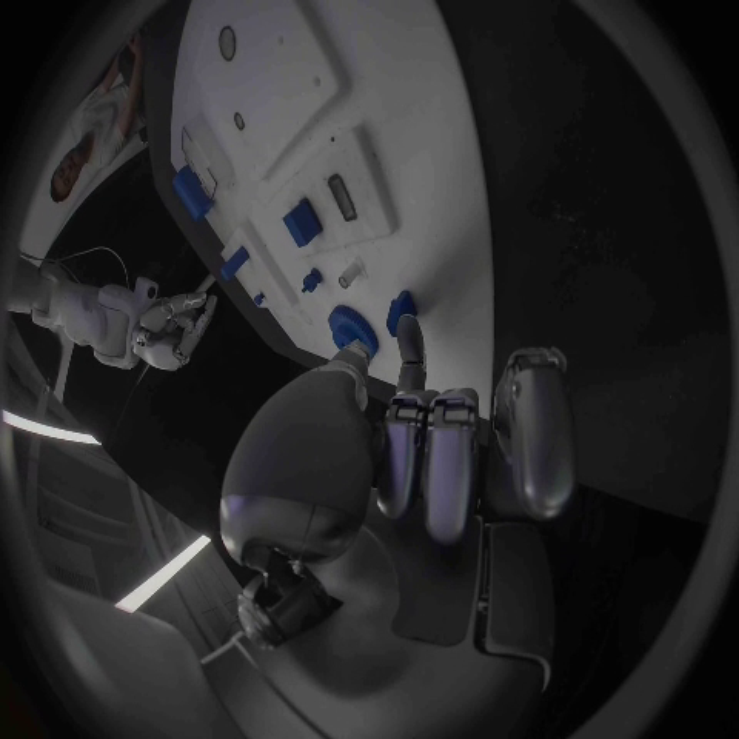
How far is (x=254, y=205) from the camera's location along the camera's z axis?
0.558ft

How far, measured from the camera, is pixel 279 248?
0.665 feet

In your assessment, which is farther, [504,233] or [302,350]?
[302,350]

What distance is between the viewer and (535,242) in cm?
7.7

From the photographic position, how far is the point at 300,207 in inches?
4.76

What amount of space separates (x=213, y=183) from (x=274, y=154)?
0.102 metres

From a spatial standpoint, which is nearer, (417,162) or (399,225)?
(417,162)

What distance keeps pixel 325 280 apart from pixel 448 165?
5.93 inches

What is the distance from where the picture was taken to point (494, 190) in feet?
0.243

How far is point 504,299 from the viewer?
110 mm

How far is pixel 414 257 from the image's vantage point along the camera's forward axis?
12.3cm

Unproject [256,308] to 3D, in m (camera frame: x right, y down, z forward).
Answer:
(-0.291, -0.126, 0.469)

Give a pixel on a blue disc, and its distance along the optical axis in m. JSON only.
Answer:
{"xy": [350, 327], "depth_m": 0.210}

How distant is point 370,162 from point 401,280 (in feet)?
0.228

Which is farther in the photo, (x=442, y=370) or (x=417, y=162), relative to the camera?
(x=442, y=370)

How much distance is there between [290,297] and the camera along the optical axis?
0.255m

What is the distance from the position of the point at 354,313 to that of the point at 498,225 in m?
0.145

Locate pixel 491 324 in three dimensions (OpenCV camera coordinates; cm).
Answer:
(7.5, -2.4, 12.0)
